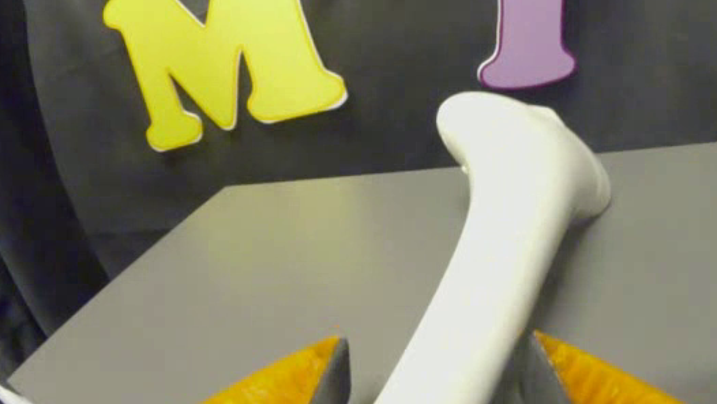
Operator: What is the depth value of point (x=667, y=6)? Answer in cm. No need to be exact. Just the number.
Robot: 41
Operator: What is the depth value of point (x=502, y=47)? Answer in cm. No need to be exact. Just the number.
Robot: 51
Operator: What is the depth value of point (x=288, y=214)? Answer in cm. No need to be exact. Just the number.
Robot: 33
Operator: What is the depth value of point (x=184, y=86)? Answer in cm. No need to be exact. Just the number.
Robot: 62
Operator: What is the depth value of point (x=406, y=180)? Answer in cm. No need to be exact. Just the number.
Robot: 34
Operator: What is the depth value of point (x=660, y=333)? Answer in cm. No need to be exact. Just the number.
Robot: 13
